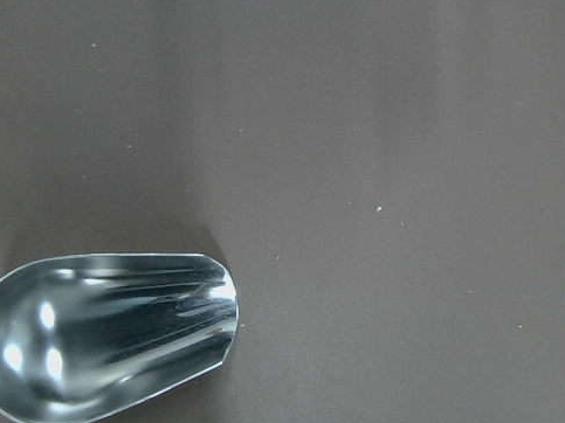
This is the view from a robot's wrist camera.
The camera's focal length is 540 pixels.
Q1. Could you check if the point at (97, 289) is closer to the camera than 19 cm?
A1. no

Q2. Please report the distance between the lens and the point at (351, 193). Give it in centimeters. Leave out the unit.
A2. 33.6

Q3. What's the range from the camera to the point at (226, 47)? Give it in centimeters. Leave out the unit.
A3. 32.9

